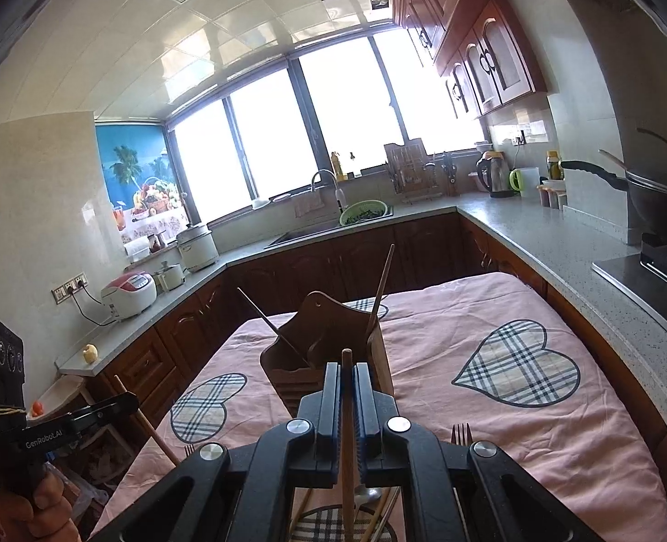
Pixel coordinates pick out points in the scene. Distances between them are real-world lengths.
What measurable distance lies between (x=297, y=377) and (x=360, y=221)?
1309 millimetres

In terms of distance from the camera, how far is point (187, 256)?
5.853 ft

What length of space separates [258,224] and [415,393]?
2.089 meters

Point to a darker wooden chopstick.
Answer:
(347, 441)

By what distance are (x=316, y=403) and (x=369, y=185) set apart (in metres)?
1.990

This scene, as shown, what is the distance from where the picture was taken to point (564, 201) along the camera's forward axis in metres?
0.797

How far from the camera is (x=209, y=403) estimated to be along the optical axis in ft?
1.578

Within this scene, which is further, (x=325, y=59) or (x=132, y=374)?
(x=325, y=59)

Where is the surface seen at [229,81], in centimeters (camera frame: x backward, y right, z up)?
(-194.3, -91.6, 168.6)

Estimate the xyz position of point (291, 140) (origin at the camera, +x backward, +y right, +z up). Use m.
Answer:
(-2.130, -0.346, 1.078)

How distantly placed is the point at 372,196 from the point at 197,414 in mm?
1806

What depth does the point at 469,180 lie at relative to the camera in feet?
5.563

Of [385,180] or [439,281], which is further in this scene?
[385,180]

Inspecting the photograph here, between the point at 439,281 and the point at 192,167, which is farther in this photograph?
the point at 192,167

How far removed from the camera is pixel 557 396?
252 mm

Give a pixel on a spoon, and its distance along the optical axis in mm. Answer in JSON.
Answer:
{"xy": [366, 495], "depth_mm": 237}

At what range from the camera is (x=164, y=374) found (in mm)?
1074

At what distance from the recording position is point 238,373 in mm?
563

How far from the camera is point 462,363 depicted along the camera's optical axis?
0.396m
